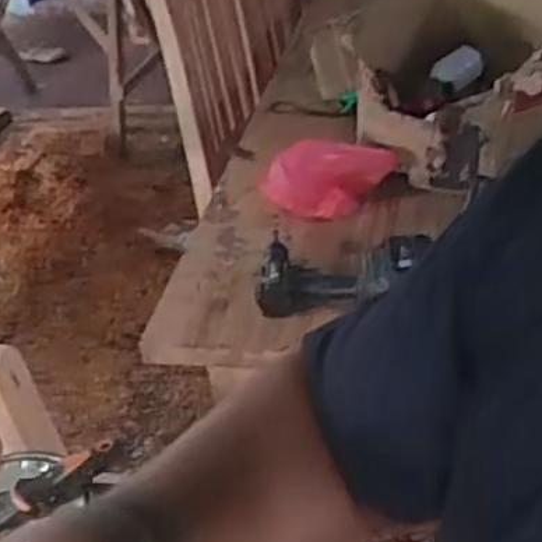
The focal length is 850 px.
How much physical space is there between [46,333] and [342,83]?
1.242 meters

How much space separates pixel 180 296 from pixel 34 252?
1.464 metres

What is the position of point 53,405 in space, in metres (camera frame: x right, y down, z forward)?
(-0.579, 0.359, 2.239)

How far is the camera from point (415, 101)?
1.773m

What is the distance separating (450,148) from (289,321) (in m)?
0.470

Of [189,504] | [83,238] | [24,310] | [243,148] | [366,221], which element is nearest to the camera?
[189,504]

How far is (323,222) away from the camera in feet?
4.962

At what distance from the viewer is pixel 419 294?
1.252m

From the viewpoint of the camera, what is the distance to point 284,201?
1.493 m

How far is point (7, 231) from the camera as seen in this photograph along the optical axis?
8.943 ft

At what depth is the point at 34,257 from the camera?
265.8 centimetres

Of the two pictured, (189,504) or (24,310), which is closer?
(189,504)

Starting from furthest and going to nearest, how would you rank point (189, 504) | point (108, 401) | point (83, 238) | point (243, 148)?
point (83, 238) > point (108, 401) > point (243, 148) > point (189, 504)

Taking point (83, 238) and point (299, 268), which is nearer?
point (299, 268)

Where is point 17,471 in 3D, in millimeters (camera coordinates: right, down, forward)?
(-238, 188, 787)

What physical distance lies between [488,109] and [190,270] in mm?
583

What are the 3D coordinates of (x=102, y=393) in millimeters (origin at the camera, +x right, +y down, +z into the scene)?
(-456, 331, 2276)

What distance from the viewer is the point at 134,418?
7.135 feet

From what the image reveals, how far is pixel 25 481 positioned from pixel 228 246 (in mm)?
763

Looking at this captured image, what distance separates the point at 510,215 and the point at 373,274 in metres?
0.218

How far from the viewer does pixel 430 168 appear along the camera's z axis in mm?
1528

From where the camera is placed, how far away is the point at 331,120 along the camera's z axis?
6.554 ft

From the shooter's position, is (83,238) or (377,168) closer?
(377,168)
